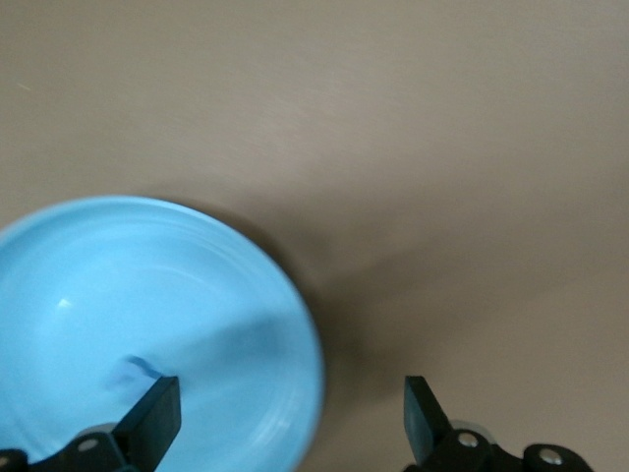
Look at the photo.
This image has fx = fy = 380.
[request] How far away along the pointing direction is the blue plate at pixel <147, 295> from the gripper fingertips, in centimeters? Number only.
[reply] 4.9
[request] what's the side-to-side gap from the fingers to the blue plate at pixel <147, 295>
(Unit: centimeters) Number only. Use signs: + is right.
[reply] -8.4
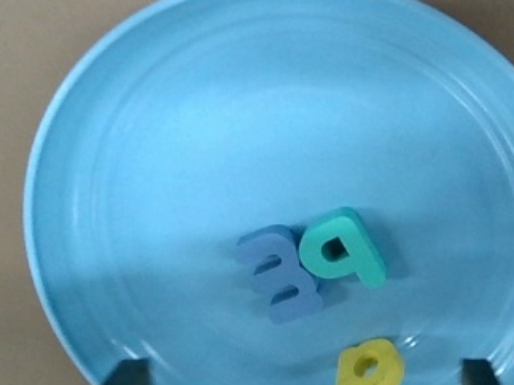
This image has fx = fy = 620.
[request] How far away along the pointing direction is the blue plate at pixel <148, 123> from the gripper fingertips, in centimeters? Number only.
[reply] 6.0
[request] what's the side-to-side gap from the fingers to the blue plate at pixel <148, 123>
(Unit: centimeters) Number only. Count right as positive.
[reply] -5.9
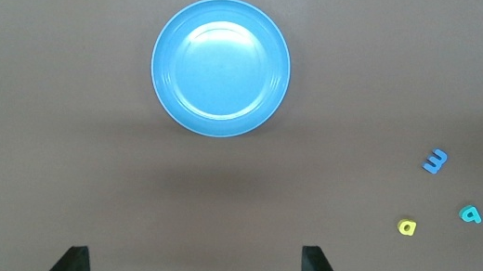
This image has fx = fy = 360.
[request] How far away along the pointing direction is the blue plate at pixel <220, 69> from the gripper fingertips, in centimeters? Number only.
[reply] 37.5
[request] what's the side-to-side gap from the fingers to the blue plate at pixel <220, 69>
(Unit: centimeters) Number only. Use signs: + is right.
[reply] 1.1
